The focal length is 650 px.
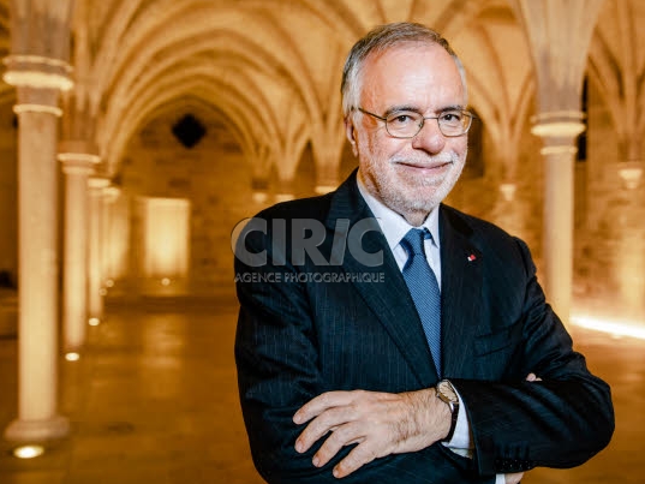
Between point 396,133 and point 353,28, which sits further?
point 353,28

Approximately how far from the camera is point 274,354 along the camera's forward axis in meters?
1.35

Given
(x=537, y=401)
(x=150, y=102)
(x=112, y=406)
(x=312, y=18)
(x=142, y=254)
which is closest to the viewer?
(x=537, y=401)

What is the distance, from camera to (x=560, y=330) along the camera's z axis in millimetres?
1652

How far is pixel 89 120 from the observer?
391 inches

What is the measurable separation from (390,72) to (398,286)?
0.46 m

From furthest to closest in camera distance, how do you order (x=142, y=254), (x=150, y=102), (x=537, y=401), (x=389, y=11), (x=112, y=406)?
(x=142, y=254), (x=150, y=102), (x=389, y=11), (x=112, y=406), (x=537, y=401)

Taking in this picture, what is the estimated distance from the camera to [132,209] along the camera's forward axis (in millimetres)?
24108

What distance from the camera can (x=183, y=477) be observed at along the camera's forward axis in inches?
176

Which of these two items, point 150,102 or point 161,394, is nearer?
point 161,394

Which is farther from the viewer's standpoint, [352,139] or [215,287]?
[215,287]

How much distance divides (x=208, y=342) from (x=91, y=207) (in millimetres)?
4687

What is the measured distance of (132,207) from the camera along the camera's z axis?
24.1 m

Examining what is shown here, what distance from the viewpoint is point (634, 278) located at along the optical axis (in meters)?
13.1

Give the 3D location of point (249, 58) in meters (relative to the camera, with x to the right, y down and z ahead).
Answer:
(-1.84, -4.61, 16.23)

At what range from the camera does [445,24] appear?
400 inches

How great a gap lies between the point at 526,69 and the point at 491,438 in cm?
1530

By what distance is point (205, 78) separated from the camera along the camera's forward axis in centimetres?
2005

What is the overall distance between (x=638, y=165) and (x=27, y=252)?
11489 millimetres

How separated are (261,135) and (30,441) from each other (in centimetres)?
1793

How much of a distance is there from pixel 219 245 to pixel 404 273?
24003 mm

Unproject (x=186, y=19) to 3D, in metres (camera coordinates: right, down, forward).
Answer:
(-2.88, -4.71, 13.68)

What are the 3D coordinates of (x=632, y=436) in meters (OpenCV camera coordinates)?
(2.66, 1.67, 5.60)
